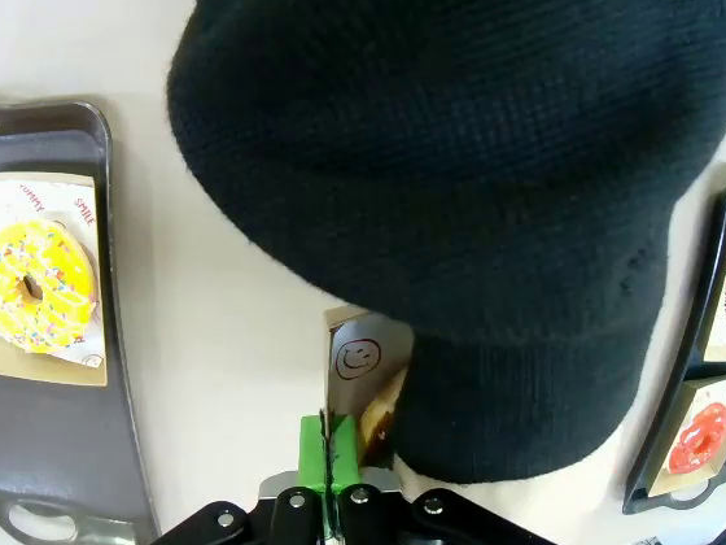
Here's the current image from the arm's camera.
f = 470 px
### For this image, determine the depth of the surface at (209,452).
353 mm from the camera.

### closer to camera: the surface at (75,292) or the surface at (702,300)?
The surface at (75,292) is closer to the camera.

### In this picture, how far from the camera is the surface at (33,151)?
Somewhere near 263 mm.

### Which object, the surface at (47,236) or the surface at (34,496), has more distance to the camera?
My answer is the surface at (34,496).

### How far is the surface at (110,91) from me, looking through this camera?
Maybe 264 mm.

### Using depth, how far is the surface at (47,236) from the surface at (75,292)?
It comes to 41 mm.

